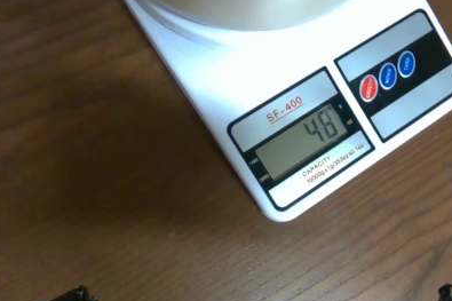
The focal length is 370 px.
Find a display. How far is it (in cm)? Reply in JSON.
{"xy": [303, 140], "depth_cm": 20.5}
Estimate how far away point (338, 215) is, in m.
0.222
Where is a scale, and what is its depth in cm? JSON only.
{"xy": [316, 93], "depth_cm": 20.8}
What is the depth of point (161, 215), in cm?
20.5
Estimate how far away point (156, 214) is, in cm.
20.5
